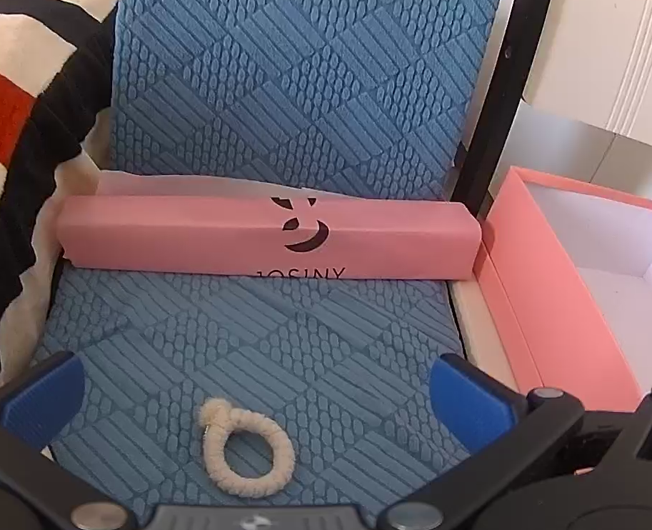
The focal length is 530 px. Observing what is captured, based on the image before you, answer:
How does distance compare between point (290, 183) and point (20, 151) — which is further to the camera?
point (290, 183)

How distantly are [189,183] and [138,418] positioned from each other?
10.60 inches

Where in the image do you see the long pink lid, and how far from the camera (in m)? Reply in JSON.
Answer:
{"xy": [271, 239], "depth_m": 0.501}

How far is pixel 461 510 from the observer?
66 millimetres

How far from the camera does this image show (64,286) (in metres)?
0.449

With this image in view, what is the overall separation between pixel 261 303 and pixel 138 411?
0.533 ft

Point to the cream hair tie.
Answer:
(247, 446)

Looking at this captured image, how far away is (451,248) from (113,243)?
34.6cm

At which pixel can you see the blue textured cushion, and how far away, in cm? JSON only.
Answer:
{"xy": [317, 21], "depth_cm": 47.4}

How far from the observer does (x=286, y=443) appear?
38.1 cm

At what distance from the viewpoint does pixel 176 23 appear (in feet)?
1.490

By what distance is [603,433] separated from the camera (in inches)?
3.51

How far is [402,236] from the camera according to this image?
0.537m

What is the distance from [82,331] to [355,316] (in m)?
0.253

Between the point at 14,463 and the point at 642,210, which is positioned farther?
the point at 642,210

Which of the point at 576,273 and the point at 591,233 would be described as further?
the point at 591,233

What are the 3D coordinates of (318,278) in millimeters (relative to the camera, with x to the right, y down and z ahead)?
(-8, 14, 536)

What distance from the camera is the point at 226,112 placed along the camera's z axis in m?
0.520

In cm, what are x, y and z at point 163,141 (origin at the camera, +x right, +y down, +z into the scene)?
(-17.0, -13.0, 52.7)

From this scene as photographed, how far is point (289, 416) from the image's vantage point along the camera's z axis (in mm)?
411
